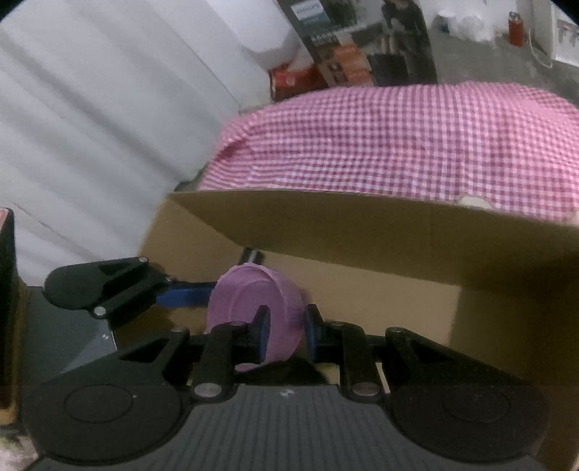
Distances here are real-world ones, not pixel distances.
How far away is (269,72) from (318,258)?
1.214 meters

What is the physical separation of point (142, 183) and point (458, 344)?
121.3 centimetres

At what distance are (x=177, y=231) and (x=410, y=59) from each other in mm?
931

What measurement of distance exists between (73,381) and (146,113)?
3.892ft

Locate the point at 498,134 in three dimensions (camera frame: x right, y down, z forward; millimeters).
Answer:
(195, -105, 178)

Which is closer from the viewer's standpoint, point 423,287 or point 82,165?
point 423,287

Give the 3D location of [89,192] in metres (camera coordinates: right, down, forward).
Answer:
(-0.780, -0.214, 0.835)

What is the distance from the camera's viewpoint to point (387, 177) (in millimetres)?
237

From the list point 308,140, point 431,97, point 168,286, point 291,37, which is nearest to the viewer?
point 168,286

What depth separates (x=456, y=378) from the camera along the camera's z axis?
2.07 inches

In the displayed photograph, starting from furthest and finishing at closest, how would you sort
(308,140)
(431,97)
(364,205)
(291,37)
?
1. (291,37)
2. (308,140)
3. (431,97)
4. (364,205)

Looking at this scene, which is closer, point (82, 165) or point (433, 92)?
point (433, 92)

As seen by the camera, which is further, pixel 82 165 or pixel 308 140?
pixel 82 165

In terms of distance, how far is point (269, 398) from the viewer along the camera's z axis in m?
0.053

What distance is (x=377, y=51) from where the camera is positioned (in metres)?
0.704

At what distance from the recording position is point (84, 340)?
0.109m

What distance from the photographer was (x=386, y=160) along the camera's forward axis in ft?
0.801

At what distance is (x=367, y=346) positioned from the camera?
80 millimetres

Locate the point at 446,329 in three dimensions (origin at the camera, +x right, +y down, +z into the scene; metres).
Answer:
(0.116, 0.060, 0.170)

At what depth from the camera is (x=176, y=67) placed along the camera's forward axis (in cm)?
89.7

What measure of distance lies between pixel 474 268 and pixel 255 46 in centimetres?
130.6

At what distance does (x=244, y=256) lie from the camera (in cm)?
26.9

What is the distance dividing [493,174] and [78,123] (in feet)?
3.870
